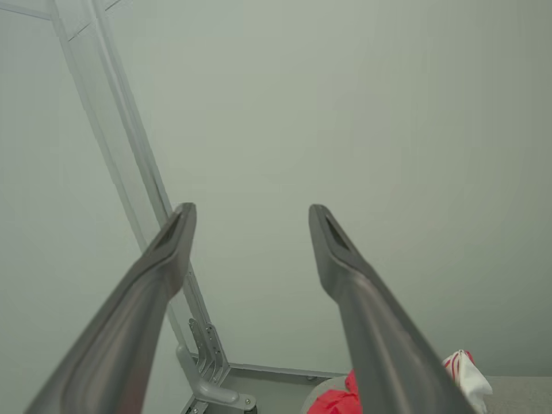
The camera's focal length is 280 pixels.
What is the direct line distance between pixel x=221, y=15 and pixel x=51, y=338? Answer in mm. Tell me briefly.
~799 mm
How far is pixel x=36, y=266 from me, looking through this camera? Answer in mm. Tell me briefly.
520 mm from the camera.
Based on this photo, what's the distance between pixel x=540, y=388 and pixel x=481, y=145? Answer in mm. Tell me briefly.
Roughly 394 mm in a straight line.
